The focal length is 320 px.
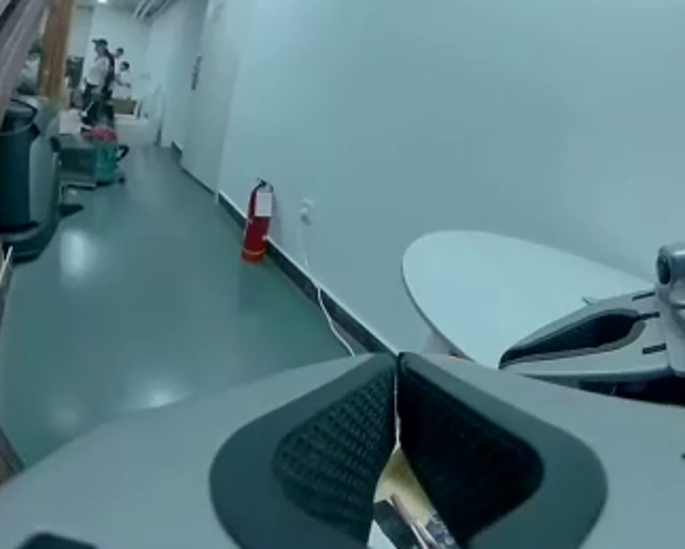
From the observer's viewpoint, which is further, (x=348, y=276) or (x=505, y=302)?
(x=348, y=276)

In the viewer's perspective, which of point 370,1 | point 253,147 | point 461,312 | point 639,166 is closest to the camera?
point 461,312

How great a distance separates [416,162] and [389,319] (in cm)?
64.9

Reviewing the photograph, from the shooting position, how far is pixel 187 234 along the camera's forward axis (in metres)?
2.122

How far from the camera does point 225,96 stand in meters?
2.322

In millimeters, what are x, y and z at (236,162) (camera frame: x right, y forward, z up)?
(-808, 2276, 804)

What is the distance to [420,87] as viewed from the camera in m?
0.991

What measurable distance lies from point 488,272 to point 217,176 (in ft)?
8.588

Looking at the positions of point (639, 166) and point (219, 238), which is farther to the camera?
point (219, 238)

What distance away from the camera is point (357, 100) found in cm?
124.8

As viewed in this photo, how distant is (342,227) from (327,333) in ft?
1.658

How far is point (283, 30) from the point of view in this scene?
1627mm

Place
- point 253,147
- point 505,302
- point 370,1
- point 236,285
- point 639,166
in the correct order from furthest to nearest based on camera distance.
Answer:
point 253,147 → point 236,285 → point 370,1 → point 639,166 → point 505,302

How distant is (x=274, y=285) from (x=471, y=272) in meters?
1.467

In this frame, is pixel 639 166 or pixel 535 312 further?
pixel 639 166

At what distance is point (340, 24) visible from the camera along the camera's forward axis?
49.10 inches

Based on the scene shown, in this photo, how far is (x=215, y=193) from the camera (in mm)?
2739

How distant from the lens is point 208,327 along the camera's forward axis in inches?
57.03

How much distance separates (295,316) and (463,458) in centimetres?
158.2

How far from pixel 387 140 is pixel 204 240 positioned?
147.4cm

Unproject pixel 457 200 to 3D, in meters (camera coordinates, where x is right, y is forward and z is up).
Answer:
(0.372, 0.984, 0.235)

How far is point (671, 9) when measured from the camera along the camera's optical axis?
1.162 ft

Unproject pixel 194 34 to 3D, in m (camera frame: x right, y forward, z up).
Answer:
(-1.936, 3.108, 2.762)
